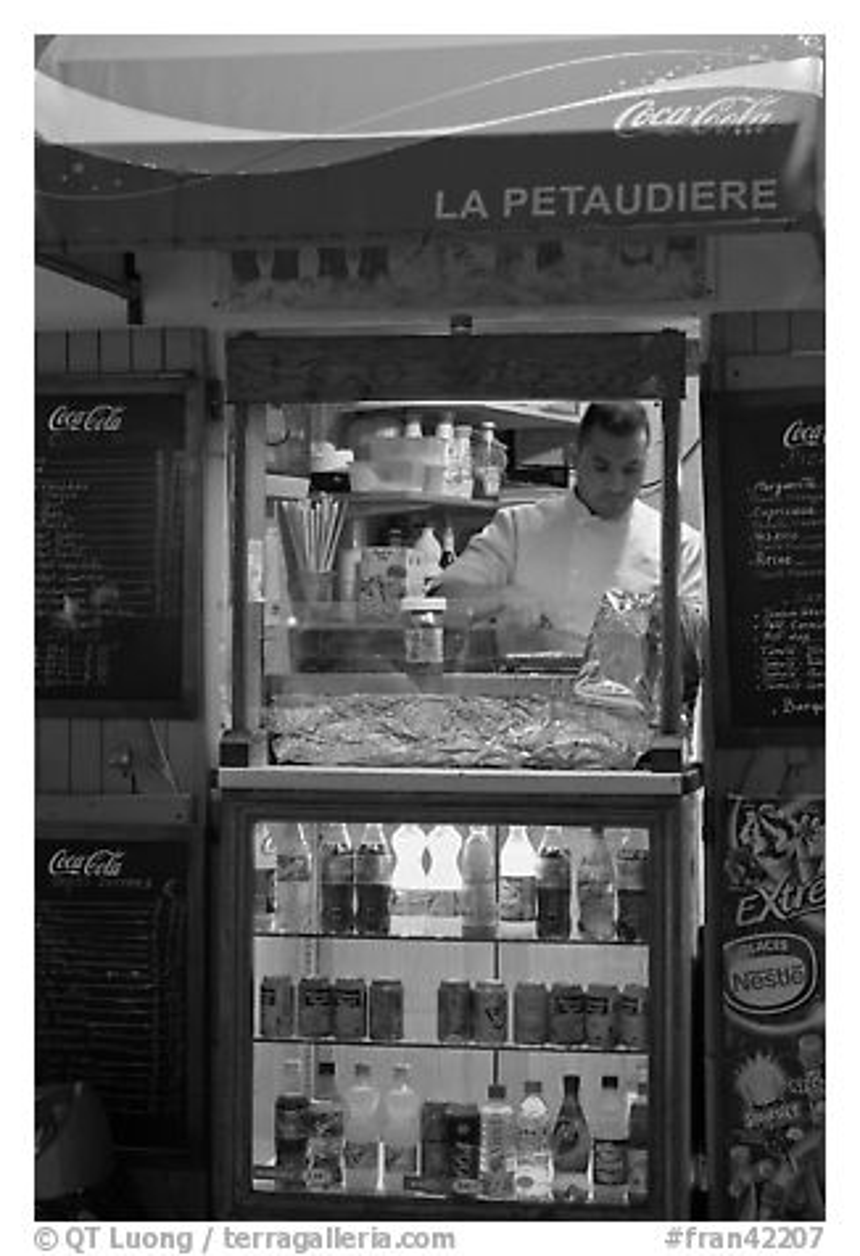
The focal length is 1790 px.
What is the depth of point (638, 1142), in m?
4.562
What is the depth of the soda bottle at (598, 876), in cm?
459.0
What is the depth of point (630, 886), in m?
4.547
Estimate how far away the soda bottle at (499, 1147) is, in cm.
461.3
